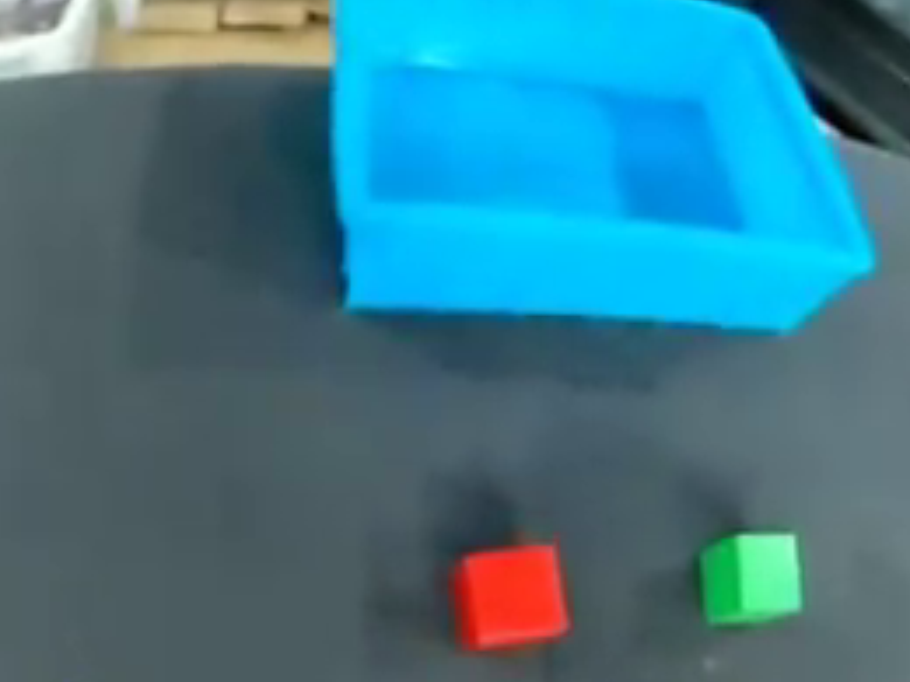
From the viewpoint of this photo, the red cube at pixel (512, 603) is 24 cm away.
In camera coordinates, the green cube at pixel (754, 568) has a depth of 25 cm.
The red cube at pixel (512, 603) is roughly 4 cm across.
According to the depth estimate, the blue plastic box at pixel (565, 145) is 34 cm from the camera.
